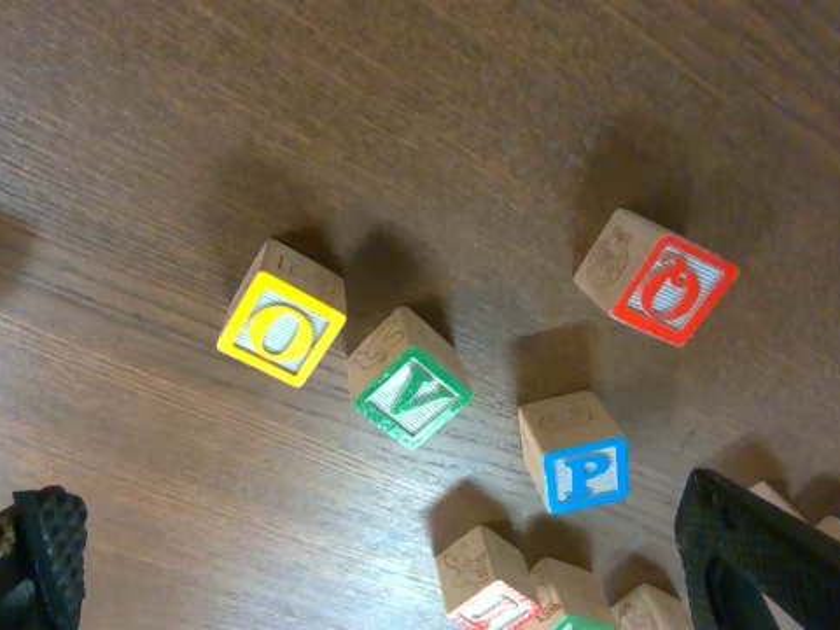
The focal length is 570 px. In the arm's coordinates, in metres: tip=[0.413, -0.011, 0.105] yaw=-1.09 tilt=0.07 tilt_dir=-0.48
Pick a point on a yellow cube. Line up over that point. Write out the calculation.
Yellow cube: at (286, 317)
Where the gripper would land: (344, 313)
Gap right in the picture ≈ -0.018 m
Gap up in the picture ≈ -0.001 m
Picture right, in the arm's axes = (cos(yaw), sin(yaw)) = (cos(-1.09), sin(-1.09)) = (0.462, -0.887)
Picture up, in the arm's axes = (-sin(yaw), cos(yaw)) = (0.887, 0.462)
Move = gap right × picture right + gap up × picture up = -0.018 × (0.462, -0.887) + (-0.001) × (0.887, 0.462) = (-0.009, 0.016) m
Goal = tip + move = (0.413, -0.011) + (-0.009, 0.016) = (0.404, 0.005) m
Distance to move = √((-0.009)² + 0.016²) = 0.018 m
Lined up before moving (within 0.02 m)? 0.018 < 0.02, so yes
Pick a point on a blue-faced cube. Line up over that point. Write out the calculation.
Blue-faced cube: at (574, 443)
Where the gripper would land: (344, 313)
Gap right in the picture ≈ 0.081 m
Gap up in the picture ≈ -0.052 m
Picture right, in the arm's axes = (cos(yaw), sin(yaw)) = (cos(-1.09), sin(-1.09)) = (0.462, -0.887)
Picture up, in the arm's axes = (-sin(yaw), cos(yaw)) = (0.887, 0.462)
Move = gap right × picture right + gap up × picture up = 0.081 × (0.462, -0.887) + (-0.052) × (0.887, 0.462) = (-0.009, -0.096) m
Goal = tip + move = (0.413, -0.011) + (-0.009, -0.096) = (0.404, -0.107) m
Distance to move = √((-0.009)² + (-0.096)²) = 0.096 m
Lined up before moving (within 0.02 m)? 0.096 ≥ 0.02, so no
